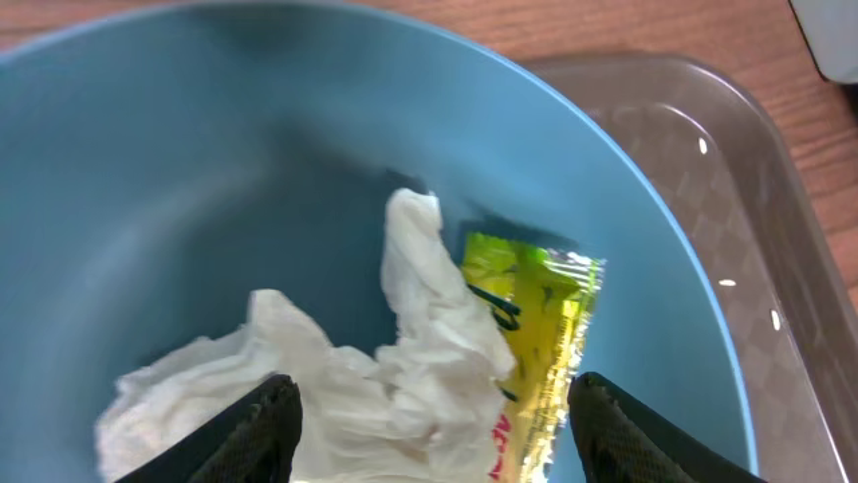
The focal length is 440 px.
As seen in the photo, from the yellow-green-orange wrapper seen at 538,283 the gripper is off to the left.
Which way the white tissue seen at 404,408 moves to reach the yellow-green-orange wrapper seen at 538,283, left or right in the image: right.
